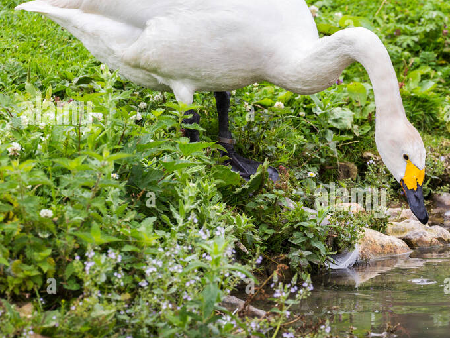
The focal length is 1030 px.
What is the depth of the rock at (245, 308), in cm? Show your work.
Endpoints: (222, 298), (262, 317)
Real size ≈ 22.5 cm
Apparent size = √((262 − 222)² + (317 − 298)²) = 44 px
Distance from the camera = focal length × real size ÷ apparent size = 1030 × 22.5 ÷ 44 = 526.7 cm
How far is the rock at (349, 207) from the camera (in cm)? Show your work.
Endpoints: (333, 207), (364, 209)
Real size ≈ 20.3 cm
Apparent size = √((364 − 333)² + (209 − 207)²) = 31 px
Distance from the camera = focal length × real size ÷ apparent size = 1030 × 20.3 ÷ 31 = 674.5 cm
